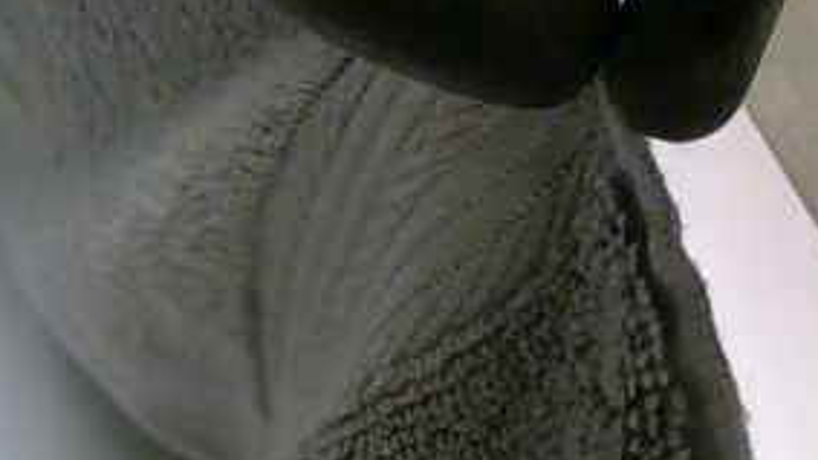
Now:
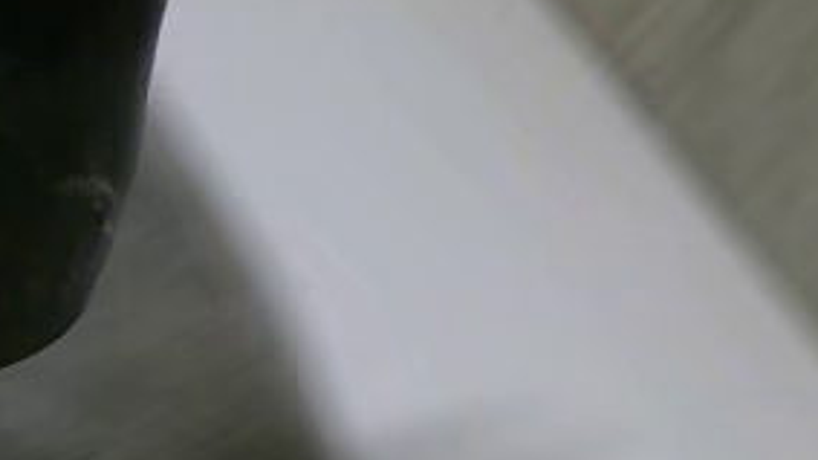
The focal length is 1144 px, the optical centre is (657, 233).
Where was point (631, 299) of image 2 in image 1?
out of view
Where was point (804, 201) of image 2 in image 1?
out of view
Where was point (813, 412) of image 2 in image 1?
out of view
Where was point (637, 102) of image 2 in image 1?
out of view
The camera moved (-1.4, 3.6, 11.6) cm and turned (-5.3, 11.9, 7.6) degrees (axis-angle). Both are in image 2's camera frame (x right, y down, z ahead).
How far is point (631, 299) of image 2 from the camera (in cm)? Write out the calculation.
Same point in image 1: out of view, so can't triangulate
Depth by eye ≈ 53.5 cm
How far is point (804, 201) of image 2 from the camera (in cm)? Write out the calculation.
Same point in image 1: out of view, so can't triangulate
Depth by eye ≈ 67.3 cm
